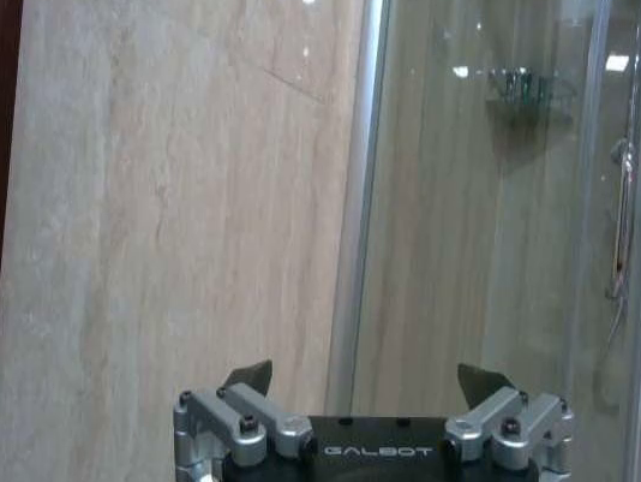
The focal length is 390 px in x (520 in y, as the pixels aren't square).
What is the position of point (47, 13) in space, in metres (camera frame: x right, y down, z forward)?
(-0.272, -0.170, 0.408)

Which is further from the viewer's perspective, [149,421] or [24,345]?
[149,421]

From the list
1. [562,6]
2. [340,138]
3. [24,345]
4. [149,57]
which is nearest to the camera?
[24,345]

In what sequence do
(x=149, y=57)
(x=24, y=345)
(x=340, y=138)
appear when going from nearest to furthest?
(x=24, y=345), (x=149, y=57), (x=340, y=138)

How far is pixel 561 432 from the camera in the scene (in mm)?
140

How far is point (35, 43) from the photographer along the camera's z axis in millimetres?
403

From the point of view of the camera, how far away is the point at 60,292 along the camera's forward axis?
17.00 inches

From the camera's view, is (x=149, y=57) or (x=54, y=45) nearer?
(x=54, y=45)

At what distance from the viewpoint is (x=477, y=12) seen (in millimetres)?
663

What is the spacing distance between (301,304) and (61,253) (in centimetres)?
36.2

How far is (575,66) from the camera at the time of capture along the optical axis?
1.788 ft

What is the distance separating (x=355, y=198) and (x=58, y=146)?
47.4cm

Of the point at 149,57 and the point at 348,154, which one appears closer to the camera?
the point at 149,57

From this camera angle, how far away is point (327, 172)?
71.5 centimetres

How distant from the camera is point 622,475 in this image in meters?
0.479

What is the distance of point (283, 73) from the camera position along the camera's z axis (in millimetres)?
628

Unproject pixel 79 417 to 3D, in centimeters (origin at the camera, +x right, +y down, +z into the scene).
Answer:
(-26.8, 14.8, 45.1)

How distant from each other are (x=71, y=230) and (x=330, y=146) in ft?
1.373

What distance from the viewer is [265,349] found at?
63.5cm

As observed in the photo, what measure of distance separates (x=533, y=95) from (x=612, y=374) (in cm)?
32.4

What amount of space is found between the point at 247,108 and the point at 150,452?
373 millimetres

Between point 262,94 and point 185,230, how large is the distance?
19.4cm

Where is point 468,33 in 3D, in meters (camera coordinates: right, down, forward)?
(0.262, -0.276, 0.677)
